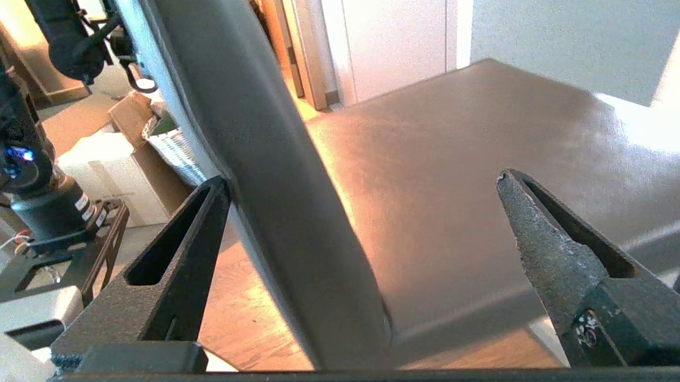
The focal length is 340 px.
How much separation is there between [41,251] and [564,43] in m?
1.098

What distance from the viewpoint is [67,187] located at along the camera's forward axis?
1.749 ft

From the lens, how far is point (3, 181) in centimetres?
46.9

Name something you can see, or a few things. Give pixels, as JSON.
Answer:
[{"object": "backrest", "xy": [276, 186]}, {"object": "seat", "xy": [451, 174]}]

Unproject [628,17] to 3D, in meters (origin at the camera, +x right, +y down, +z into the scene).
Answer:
(0.655, -0.409, 0.788)

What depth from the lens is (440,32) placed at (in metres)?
1.792

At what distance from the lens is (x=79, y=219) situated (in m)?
0.551

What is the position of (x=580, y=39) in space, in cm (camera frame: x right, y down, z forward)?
(54.2, -35.5, 78.2)

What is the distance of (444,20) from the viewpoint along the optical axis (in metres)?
1.756

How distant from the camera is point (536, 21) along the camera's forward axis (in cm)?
71.9

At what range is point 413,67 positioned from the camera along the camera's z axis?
192.9cm

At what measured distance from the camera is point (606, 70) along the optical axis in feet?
2.824
